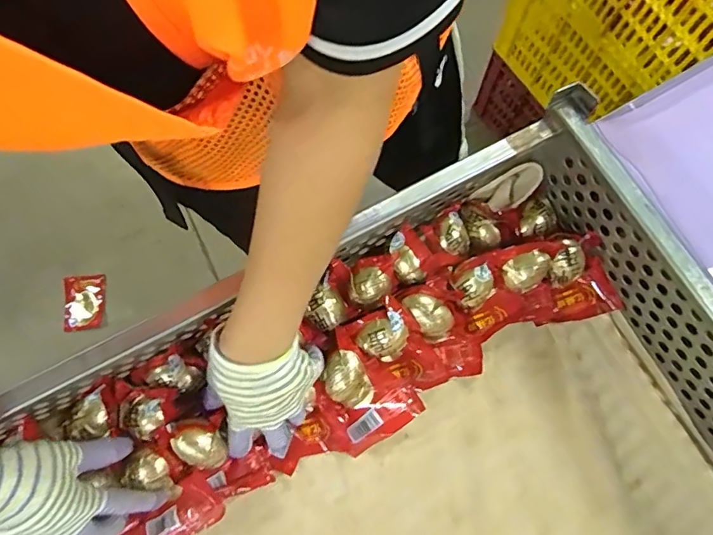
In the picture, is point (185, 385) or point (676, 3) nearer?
point (185, 385)

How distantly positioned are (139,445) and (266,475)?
125 mm

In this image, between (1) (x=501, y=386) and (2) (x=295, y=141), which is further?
(1) (x=501, y=386)

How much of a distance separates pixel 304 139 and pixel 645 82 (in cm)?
82.4

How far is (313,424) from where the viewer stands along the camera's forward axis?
20.31 inches

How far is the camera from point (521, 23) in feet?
3.549

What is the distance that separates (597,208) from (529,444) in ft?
0.826

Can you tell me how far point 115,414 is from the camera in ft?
1.594

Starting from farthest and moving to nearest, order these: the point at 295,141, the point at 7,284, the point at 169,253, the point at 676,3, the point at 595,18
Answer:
1. the point at 169,253
2. the point at 7,284
3. the point at 595,18
4. the point at 676,3
5. the point at 295,141

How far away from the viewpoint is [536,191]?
0.558 meters

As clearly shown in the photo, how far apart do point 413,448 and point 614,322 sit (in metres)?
0.256

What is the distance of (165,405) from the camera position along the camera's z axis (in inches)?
18.76

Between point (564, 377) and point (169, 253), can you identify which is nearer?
point (564, 377)

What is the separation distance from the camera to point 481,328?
1.773 ft

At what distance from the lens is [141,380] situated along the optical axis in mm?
500

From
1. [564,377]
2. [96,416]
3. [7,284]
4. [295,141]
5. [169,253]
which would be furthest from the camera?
[169,253]

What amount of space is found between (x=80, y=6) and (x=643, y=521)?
1.982 ft

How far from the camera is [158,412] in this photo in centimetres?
48.2

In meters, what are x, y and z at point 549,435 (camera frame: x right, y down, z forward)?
(0.202, 0.176, 0.525)

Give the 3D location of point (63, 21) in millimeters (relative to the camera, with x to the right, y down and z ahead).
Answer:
(-112, -94, 192)

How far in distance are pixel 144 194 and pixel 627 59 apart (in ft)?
4.125

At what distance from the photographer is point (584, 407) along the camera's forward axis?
0.524 metres

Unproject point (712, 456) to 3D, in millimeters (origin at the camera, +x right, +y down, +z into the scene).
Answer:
(363, 193, 510)
